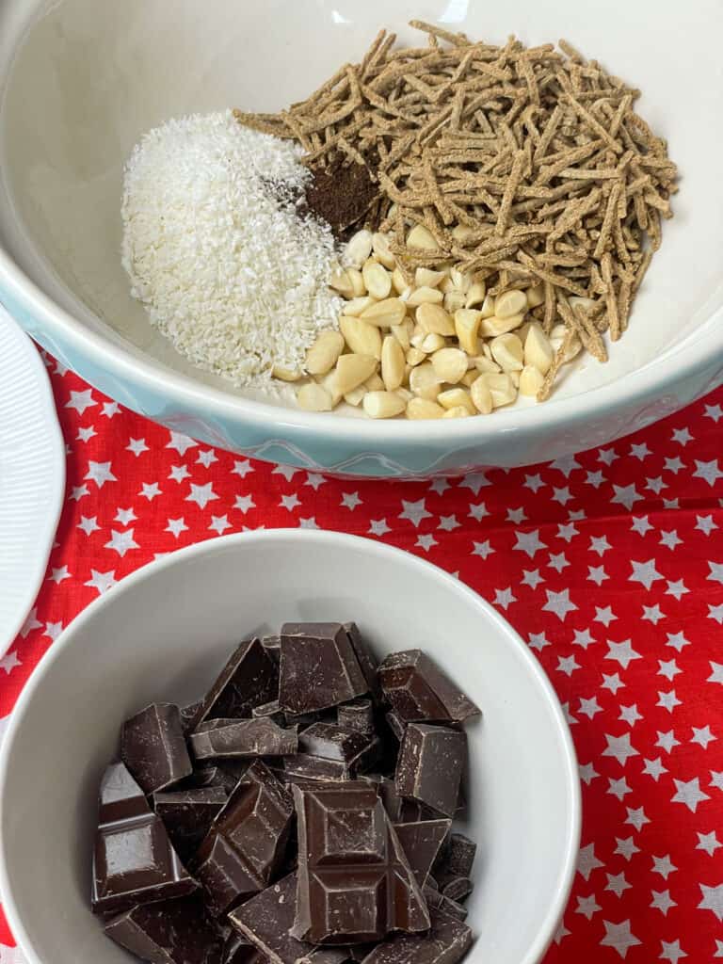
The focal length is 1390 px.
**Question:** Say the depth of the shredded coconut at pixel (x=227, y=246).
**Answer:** ~18.6 inches

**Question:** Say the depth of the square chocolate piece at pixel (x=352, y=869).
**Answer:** ~14.4 inches

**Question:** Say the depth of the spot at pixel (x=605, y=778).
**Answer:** ~17.3 inches

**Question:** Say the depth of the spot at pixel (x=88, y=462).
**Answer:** ~19.0 inches

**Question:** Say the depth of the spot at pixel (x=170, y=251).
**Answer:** ~18.7 inches

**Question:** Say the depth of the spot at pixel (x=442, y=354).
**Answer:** ~18.6 inches

